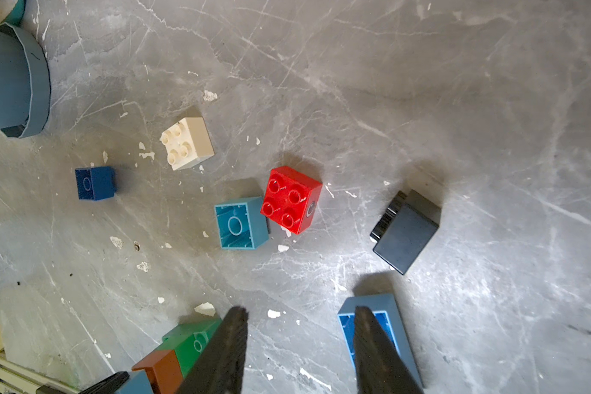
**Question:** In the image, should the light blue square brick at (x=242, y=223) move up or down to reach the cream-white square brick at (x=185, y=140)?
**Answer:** Up.

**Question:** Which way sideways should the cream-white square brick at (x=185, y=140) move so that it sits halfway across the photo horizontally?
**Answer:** Right.

